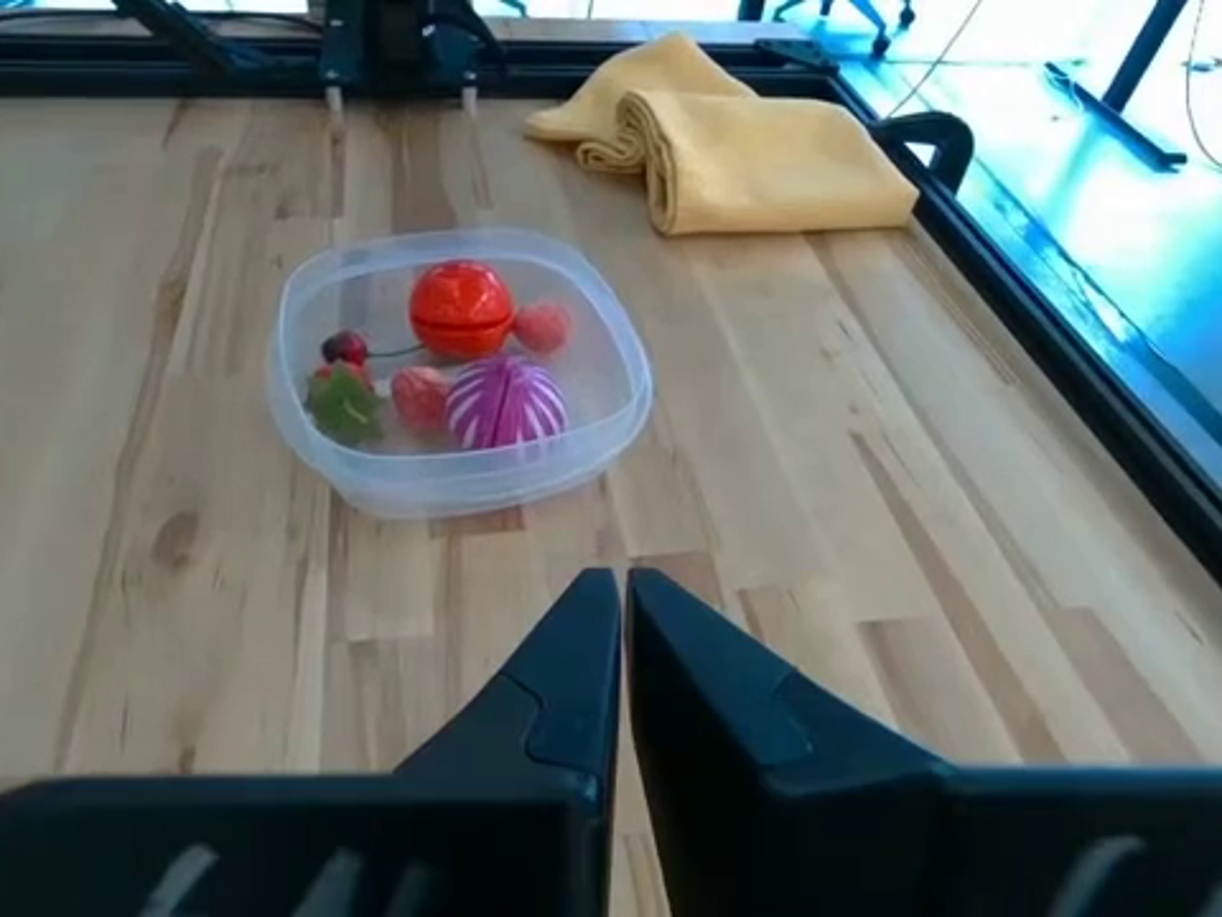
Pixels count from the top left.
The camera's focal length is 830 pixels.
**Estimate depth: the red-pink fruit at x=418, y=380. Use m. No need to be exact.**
0.40 meters

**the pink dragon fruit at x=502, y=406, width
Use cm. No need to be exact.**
5 centimeters

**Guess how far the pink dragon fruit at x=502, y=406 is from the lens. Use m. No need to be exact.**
0.38 meters

